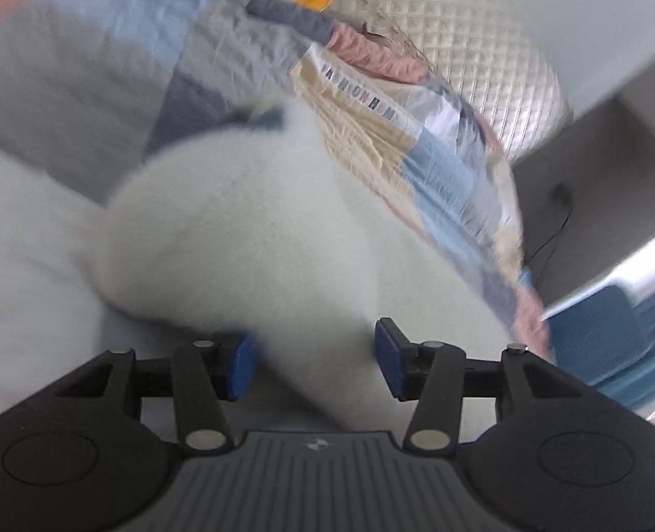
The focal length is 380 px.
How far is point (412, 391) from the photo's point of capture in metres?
0.110

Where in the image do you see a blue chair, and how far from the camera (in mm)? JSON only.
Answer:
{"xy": [595, 331], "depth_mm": 1190}

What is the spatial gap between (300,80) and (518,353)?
1.690 ft

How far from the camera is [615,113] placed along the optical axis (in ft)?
3.806

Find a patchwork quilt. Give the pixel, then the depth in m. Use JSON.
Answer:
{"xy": [126, 51], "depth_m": 0.266}

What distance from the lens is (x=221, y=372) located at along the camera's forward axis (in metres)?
0.099

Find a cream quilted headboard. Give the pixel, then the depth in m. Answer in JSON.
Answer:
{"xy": [472, 36], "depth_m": 0.951}

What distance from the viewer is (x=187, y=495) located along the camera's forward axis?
4.7cm

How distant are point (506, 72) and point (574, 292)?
907 millimetres

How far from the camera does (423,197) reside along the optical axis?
646 millimetres

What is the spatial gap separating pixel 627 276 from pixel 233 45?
1.718 meters

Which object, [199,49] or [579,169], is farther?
[579,169]

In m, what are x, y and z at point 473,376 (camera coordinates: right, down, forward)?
(0.040, 0.031, 0.097)

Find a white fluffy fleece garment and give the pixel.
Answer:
(248, 234)

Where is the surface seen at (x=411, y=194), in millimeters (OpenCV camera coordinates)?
(138, -116, 611)

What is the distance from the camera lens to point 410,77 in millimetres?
719

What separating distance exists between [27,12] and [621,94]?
5.734 ft

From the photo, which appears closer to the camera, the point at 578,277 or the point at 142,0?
the point at 142,0

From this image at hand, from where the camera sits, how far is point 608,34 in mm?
978

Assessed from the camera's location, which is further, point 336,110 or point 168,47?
point 336,110

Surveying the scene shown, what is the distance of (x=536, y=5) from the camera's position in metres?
0.928
